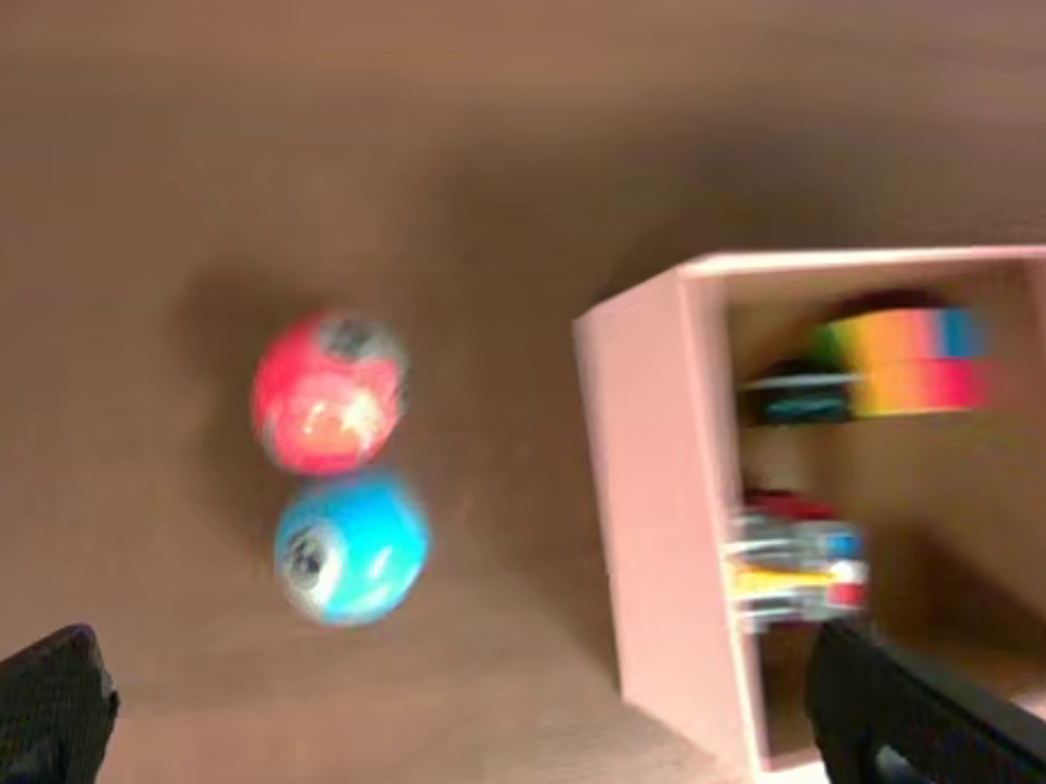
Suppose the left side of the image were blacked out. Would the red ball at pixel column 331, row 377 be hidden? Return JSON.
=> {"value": "yes"}
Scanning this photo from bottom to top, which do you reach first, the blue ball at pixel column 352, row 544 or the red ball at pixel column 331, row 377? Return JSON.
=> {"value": "the blue ball"}
